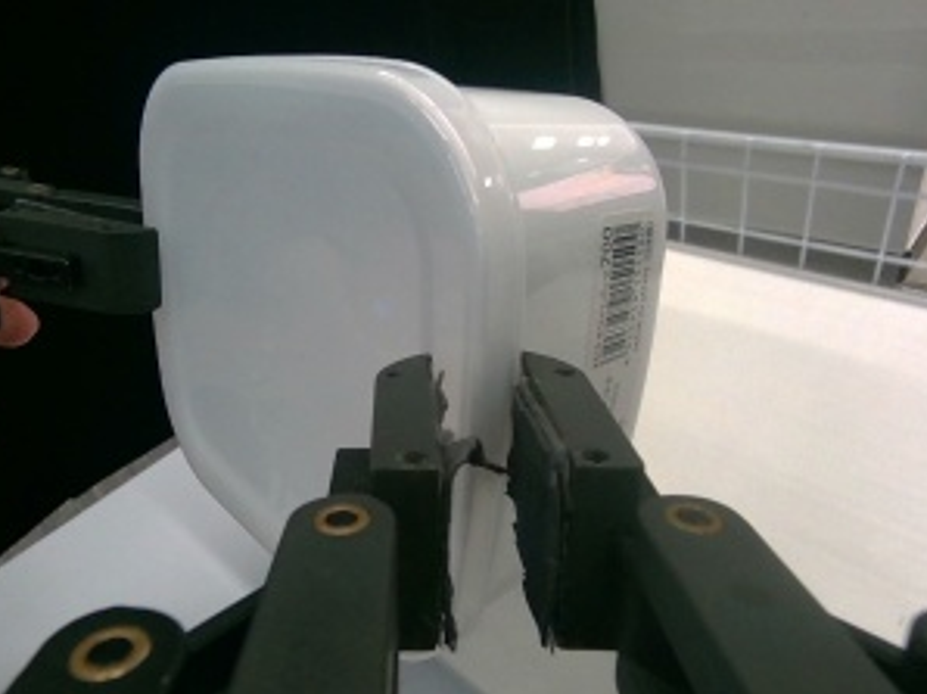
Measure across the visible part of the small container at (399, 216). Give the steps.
Physical span ≈ 14.2 cm
Edge pixels: (157, 311), (662, 262)
Span in the image = √((662 − 157)² + (311 − 262)²) = 507 px
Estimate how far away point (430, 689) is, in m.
0.372
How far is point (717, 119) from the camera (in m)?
1.629
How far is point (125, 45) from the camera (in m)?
1.005
